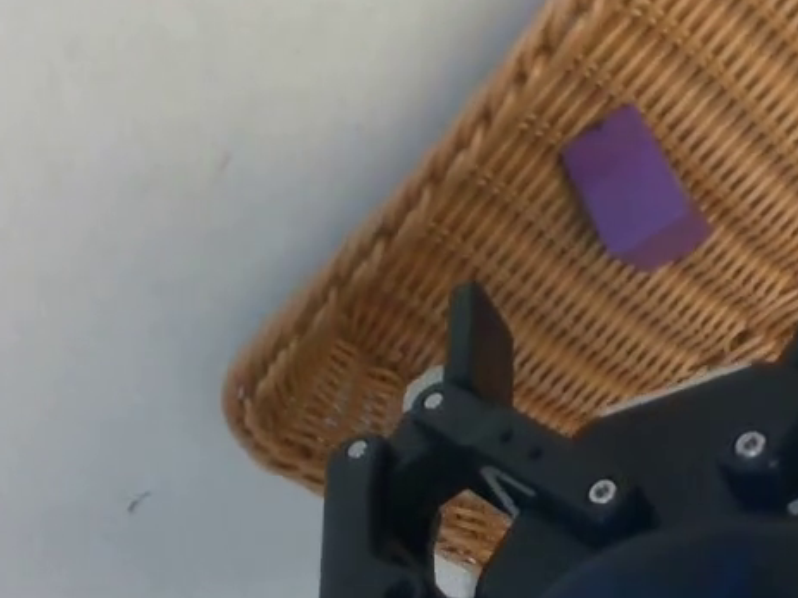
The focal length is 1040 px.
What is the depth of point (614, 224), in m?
0.354
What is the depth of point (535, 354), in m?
0.410
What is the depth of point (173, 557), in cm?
49.2
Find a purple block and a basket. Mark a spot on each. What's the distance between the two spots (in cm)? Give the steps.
Purple block: at (647, 219), depth ≈ 35.1 cm
Basket: at (747, 54), depth ≈ 34.8 cm
Difference in the image plane ≈ 6.3 cm
Depth difference = 35.1 − 34.8 = 0.3 cm
Straight-line distance = √(difference in the image plane² + depth difference²) = √(6.3² + 0.3²) = 6.3 cm
